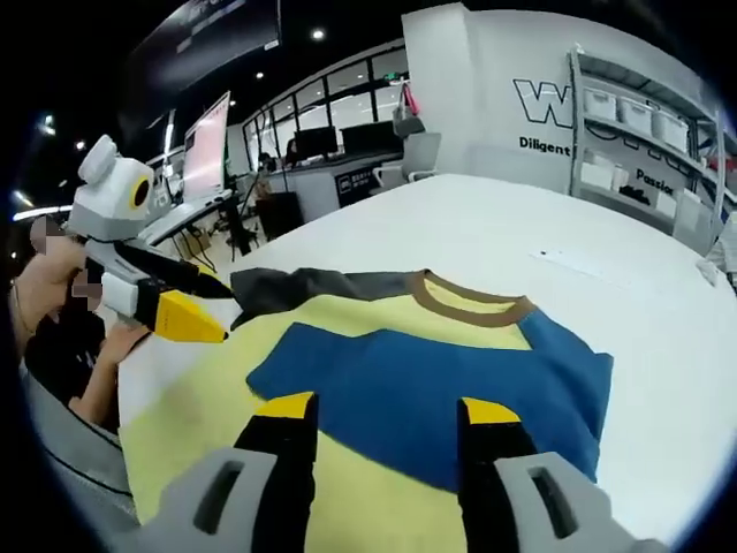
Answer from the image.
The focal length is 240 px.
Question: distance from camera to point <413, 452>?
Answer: Depth: 13 centimeters.

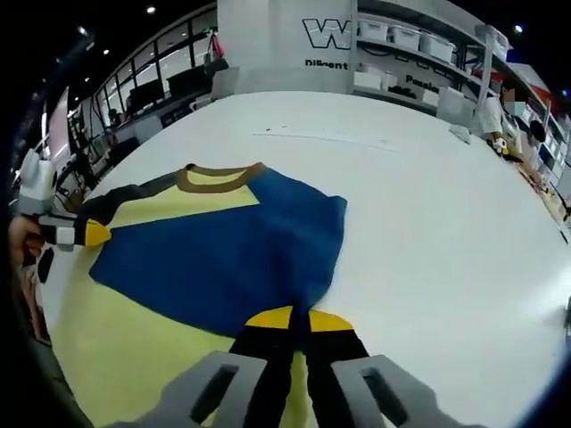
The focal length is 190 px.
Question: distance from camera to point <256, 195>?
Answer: Depth: 20 centimeters.

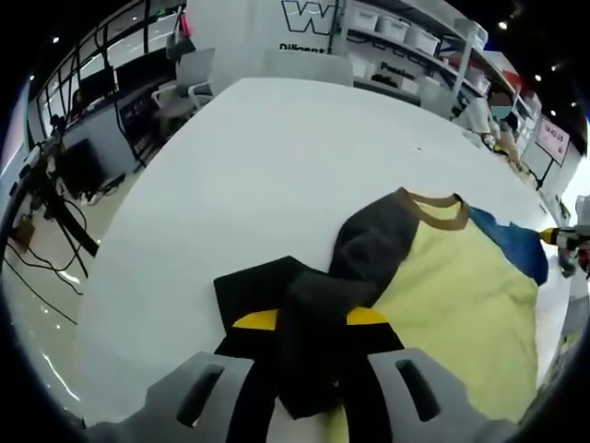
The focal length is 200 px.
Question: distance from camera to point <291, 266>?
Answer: Depth: 13 centimeters.

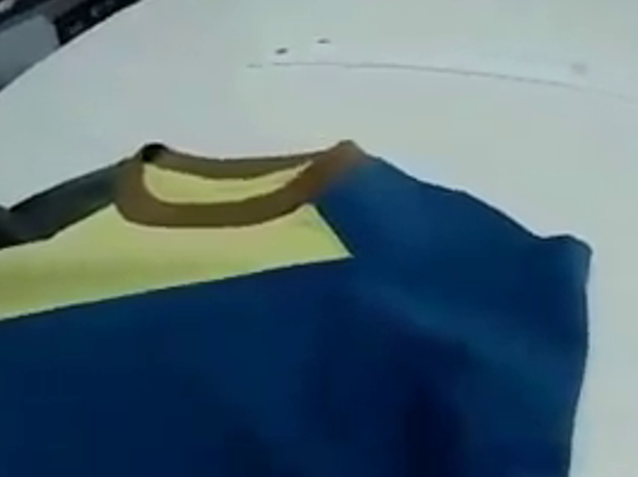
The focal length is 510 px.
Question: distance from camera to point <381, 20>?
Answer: Depth: 44 centimeters.

